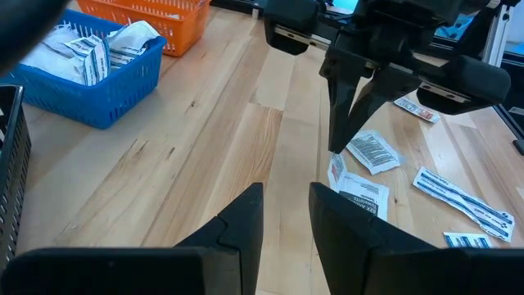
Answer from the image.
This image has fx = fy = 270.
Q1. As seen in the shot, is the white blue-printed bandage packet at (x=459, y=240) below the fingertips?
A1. yes

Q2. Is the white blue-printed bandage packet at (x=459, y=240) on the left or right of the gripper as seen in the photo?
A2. right

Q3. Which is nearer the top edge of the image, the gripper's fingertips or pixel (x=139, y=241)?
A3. the gripper's fingertips

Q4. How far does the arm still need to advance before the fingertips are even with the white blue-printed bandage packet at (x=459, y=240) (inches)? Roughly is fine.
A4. 4

